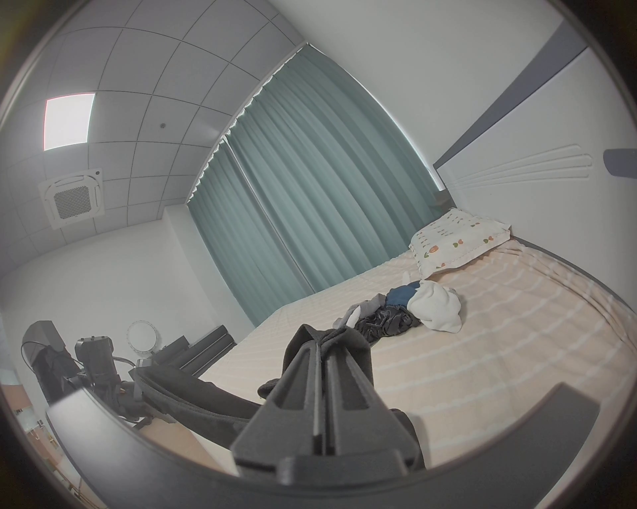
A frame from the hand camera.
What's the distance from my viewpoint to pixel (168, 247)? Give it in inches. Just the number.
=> 103.0
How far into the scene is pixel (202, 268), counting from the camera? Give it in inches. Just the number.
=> 105.0
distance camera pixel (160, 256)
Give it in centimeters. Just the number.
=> 246.0
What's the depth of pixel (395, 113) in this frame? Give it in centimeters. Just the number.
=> 105.5
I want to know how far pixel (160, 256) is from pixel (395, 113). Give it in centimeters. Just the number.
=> 391.8
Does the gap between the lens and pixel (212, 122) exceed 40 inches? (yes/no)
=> Yes.
